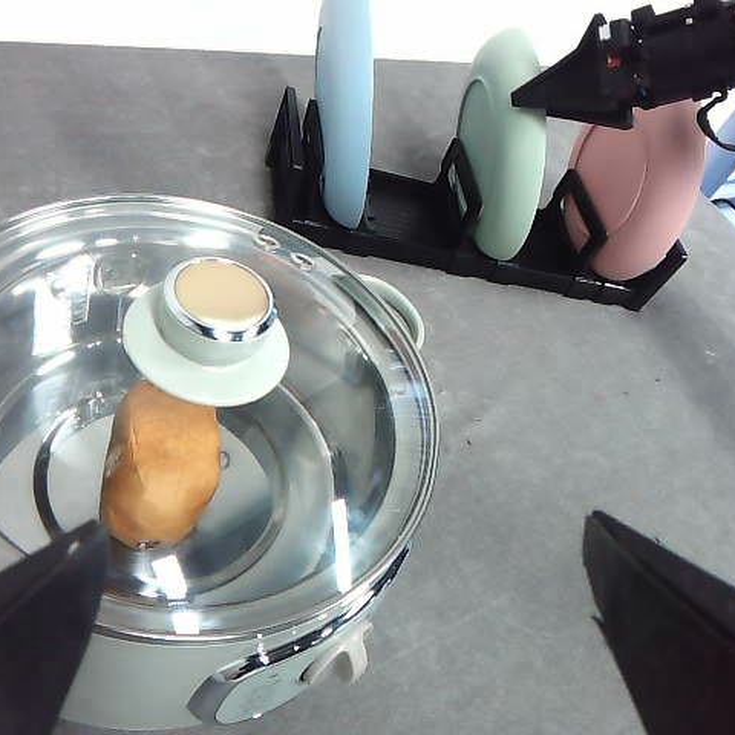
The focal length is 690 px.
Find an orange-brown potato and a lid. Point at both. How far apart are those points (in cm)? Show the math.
Orange-brown potato: at (161, 475), depth ≈ 32.8 cm
Lid: at (11, 371), depth ≈ 35.8 cm
Offset across the image ≈ 9.8 cm
Depth offset = 35.8 - 32.8 = 3.0 cm
Distance = sqrt(offset across the image^2 + depth offset^2) = sqrt(9.8^2 + 3.0^2) = 10.2 cm
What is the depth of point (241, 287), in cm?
29.1
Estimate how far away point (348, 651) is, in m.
0.30
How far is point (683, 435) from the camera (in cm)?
64.6
